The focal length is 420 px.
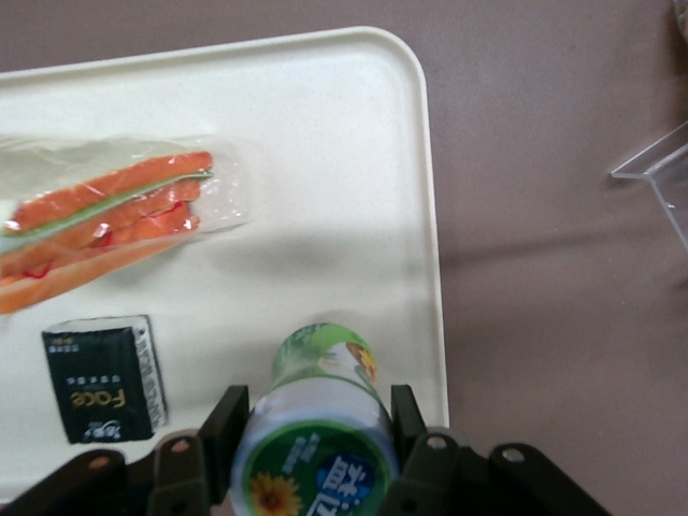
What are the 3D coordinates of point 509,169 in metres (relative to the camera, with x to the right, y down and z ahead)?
(0.093, -0.052, 0.239)

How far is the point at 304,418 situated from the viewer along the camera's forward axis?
121mm

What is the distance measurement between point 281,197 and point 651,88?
216 millimetres

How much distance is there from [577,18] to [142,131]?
25.0cm

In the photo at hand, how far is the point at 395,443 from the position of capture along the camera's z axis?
5.11 inches

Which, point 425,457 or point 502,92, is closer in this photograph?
point 425,457

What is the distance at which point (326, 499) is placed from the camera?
12.6 centimetres

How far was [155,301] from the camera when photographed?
10.13 inches

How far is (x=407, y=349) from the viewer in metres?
0.259

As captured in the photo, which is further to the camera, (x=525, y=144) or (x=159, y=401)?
(x=159, y=401)

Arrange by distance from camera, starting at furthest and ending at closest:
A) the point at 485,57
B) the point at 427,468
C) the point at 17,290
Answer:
the point at 485,57
the point at 17,290
the point at 427,468

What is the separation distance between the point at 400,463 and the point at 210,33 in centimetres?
23.3

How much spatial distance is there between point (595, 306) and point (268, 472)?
22.1cm

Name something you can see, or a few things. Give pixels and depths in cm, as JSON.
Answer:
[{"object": "green gum", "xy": [318, 414], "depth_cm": 12.2}, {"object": "tray", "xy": [355, 162], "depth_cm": 23.8}]

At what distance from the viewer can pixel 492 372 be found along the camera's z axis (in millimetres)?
264

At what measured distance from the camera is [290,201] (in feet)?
0.799

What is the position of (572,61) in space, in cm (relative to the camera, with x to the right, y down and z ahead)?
(12.3, -10.8, 22.6)

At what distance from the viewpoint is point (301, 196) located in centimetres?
24.3
